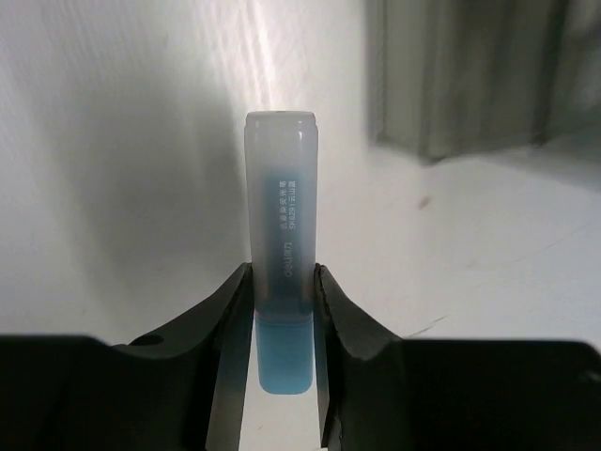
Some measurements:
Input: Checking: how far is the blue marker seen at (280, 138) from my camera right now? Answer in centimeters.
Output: 11.4 cm
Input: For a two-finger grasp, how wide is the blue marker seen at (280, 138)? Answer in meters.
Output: 0.022 m
